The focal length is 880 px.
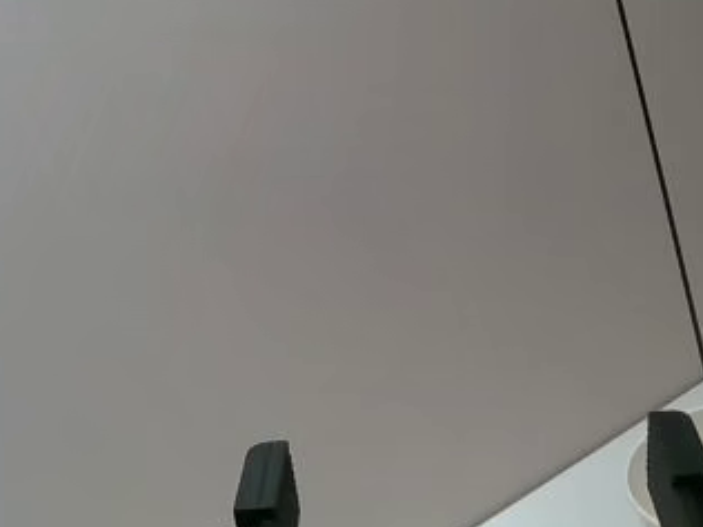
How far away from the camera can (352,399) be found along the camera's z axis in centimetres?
50.9

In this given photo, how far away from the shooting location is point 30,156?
0.416 m

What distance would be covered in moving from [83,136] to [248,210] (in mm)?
89

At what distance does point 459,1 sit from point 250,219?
0.167 metres

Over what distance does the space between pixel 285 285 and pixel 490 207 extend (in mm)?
130

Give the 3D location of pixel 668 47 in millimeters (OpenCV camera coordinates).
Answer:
(204, -138, 536)

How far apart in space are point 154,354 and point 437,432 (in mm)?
177

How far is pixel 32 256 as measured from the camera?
0.427 metres

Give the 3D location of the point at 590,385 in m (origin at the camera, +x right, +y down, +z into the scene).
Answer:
(0.157, 0.080, 0.572)

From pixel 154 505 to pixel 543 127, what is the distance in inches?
11.82

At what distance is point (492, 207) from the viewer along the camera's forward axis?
1.690ft

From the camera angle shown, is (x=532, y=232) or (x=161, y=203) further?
(x=532, y=232)

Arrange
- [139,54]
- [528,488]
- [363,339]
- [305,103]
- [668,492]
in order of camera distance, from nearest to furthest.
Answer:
1. [668,492]
2. [139,54]
3. [305,103]
4. [363,339]
5. [528,488]

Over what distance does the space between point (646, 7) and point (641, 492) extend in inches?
11.85

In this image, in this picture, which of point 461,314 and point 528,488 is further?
point 528,488

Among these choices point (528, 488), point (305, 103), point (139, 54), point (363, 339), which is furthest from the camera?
point (528, 488)

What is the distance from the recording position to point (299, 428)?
500mm

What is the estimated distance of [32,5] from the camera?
0.401 m

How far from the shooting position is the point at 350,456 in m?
0.517

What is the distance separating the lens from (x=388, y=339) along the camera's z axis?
20.05 inches

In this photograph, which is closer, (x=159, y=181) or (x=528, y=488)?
(x=159, y=181)

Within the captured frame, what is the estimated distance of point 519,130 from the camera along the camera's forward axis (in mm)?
510

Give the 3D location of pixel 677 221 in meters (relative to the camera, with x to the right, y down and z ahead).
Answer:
(0.218, -0.028, 0.570)
